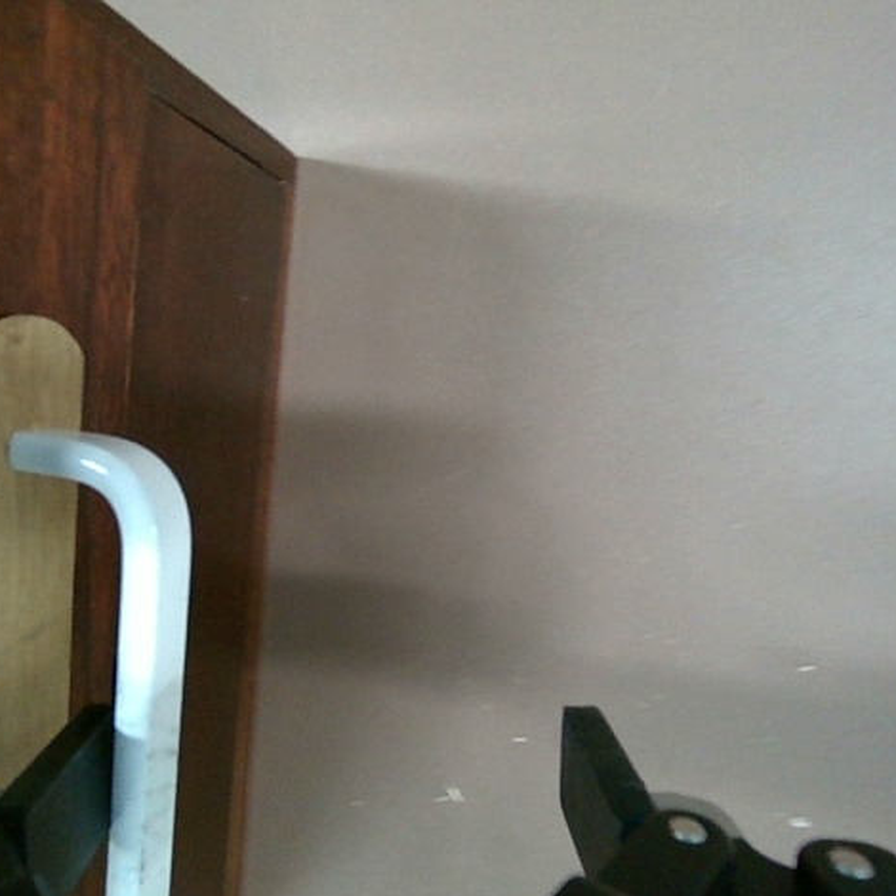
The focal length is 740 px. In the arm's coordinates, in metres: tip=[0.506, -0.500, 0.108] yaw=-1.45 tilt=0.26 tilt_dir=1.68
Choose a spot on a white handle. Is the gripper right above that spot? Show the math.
White handle: pixel (124, 471)
Where the gripper would land: (443, 606)
Offset right in the image ≈ -0.028 m
Offset up in the image ≈ 0.064 m
Image right, in the arm's axes = (cos(yaw), sin(yaw)) = (cos(-1.45), sin(-1.45)) = (0.121, -0.993)
Image up, in the arm's axes = (-sin(yaw), cos(yaw)) = (0.993, 0.121)
Move = offset right · image right + offset up · image up = -0.028 · (0.121, -0.993) + 0.064 · (0.993, 0.121) = (0.060, 0.036) m
New position = tip + move = (0.506, -0.500) + (0.060, 0.036) = (0.566, -0.464) m
Distance to move = √(0.060² + 0.036²) = 0.070 m
Lined up (within 0.02 m)? 0.070 ≥ 0.02, so no
